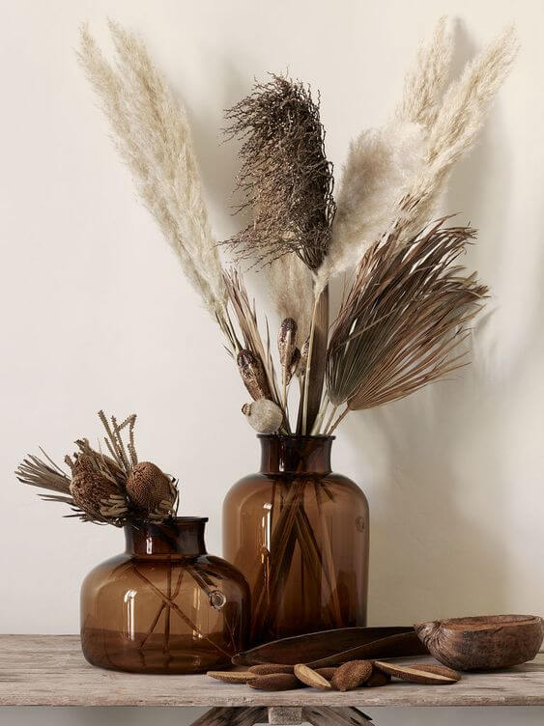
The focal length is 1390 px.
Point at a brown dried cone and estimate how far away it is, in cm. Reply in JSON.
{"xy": [418, 673], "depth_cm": 175.4}
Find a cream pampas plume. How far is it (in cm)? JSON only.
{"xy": [157, 155], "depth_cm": 204.9}
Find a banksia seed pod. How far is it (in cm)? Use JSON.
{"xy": [97, 494], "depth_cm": 181.1}
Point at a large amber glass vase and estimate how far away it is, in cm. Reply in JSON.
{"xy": [299, 540], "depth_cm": 191.9}
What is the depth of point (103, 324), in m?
2.140
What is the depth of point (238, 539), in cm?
195.7
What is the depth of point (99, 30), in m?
2.153
